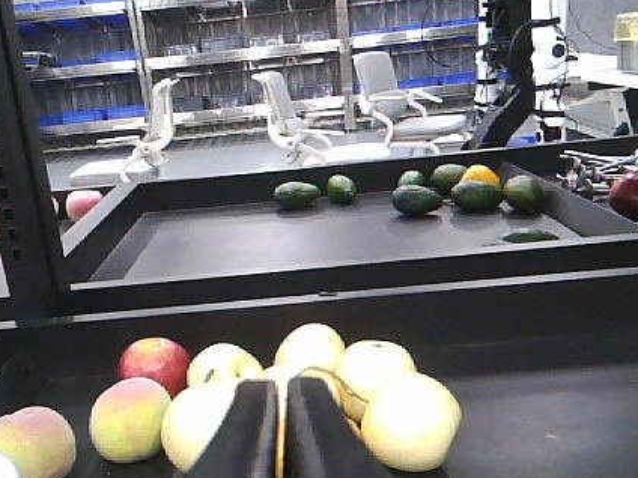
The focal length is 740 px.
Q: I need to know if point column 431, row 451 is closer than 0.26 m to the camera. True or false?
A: false
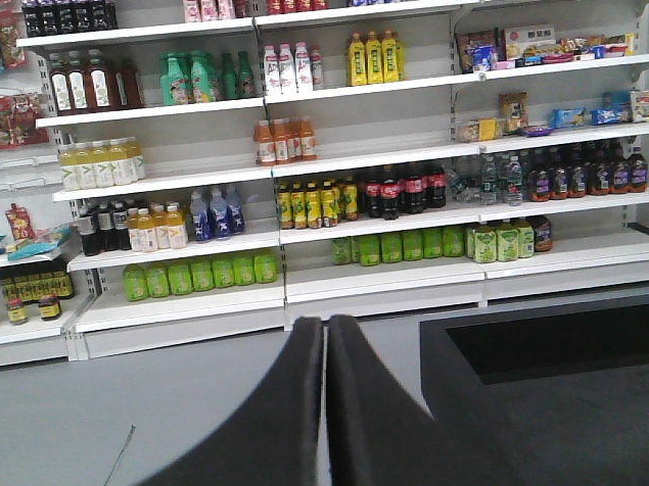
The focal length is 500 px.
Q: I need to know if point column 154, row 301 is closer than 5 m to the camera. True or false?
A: true
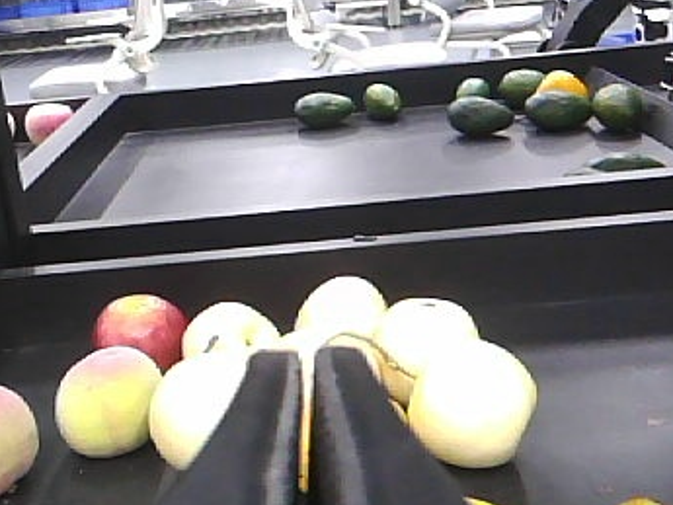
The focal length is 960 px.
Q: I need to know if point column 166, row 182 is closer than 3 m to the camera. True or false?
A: true
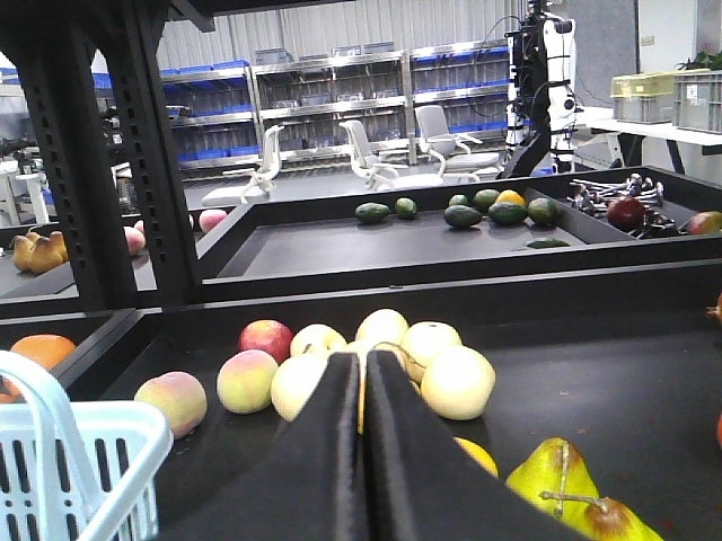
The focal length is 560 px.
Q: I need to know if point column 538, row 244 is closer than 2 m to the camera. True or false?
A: true
